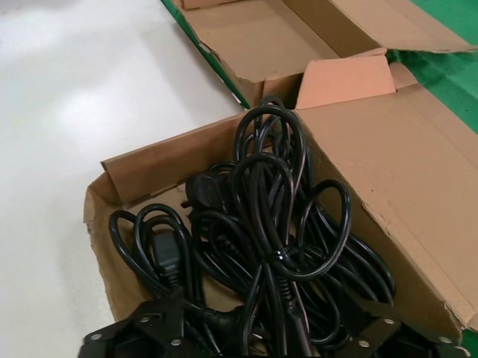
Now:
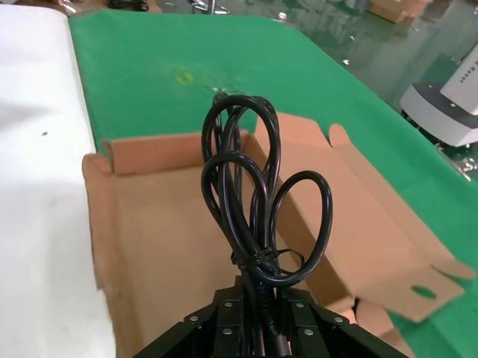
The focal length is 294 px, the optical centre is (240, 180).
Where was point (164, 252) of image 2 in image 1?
[238, 52]
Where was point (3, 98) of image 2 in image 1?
out of view
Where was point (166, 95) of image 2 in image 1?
out of view
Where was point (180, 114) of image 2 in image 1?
out of view
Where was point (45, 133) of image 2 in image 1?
out of view
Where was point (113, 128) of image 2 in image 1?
out of view
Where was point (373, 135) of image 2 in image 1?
out of view
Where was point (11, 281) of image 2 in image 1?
[140, 77]
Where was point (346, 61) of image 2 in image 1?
out of view
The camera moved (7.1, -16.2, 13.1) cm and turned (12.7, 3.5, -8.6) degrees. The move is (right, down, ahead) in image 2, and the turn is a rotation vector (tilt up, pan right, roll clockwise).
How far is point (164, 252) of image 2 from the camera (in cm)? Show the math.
In image 1: (238, 52)
Lens distortion: small
Corrected for the turn = (238, 52) rotated by (-12.7, -3.5, 8.6) degrees = (234, 123)
Disparity in y = 123 − 252 = -129 px
Pixels from centre = 123 − 180 = -57 px
Depth = (focal length × move down − pixels from centre × move ahead) ÷ disparity = (294 × (-16.2) − (-57) × 13.1) ÷ (-129) = (-4762.8 − (-746.7)) ÷ (-129) = -4016.1 ÷ (-129) = 31.1 cm
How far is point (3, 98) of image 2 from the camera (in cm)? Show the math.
In image 1: out of view, so can't triangulate
Depth ≈ 42.2 cm
